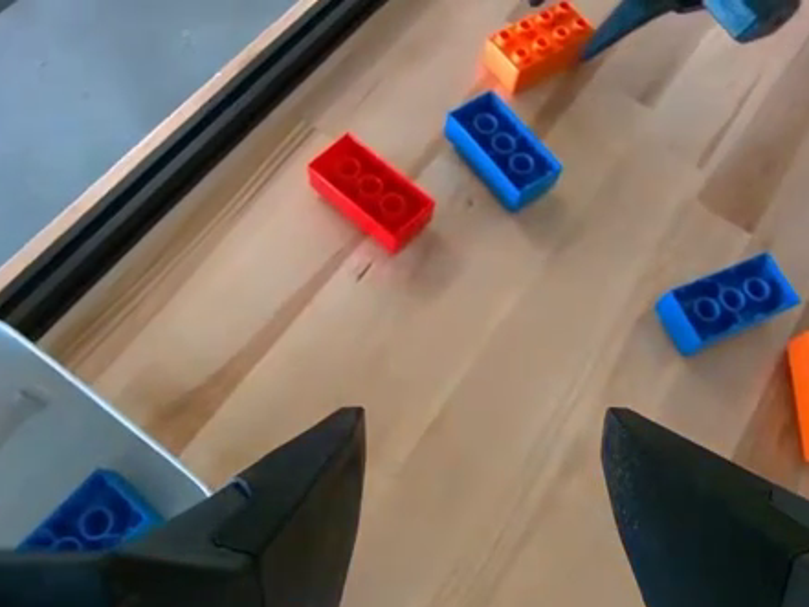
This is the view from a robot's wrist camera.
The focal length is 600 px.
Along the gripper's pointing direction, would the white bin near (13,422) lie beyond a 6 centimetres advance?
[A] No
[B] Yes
[B]
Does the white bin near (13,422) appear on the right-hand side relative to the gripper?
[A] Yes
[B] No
[B]
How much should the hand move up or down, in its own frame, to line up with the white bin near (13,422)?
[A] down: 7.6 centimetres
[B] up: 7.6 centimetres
[A]
